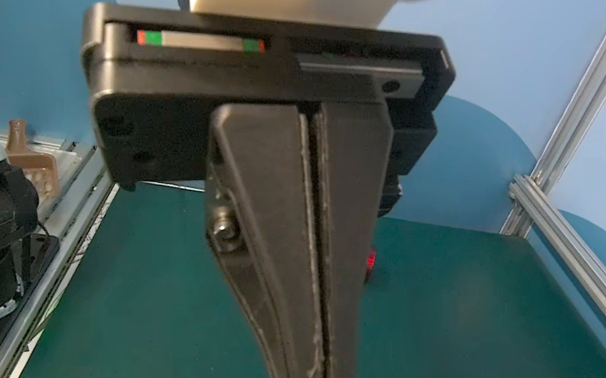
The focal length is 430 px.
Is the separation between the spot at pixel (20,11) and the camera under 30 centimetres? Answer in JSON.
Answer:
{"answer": false}
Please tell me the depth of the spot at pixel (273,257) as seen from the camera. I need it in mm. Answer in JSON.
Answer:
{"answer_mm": 104}
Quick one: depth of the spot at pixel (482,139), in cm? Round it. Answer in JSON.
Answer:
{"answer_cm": 75}
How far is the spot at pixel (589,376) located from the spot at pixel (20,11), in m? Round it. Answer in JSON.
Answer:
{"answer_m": 0.92}
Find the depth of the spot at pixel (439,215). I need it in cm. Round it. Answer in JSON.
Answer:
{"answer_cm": 82}
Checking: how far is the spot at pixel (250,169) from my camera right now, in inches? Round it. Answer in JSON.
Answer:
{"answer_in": 4}
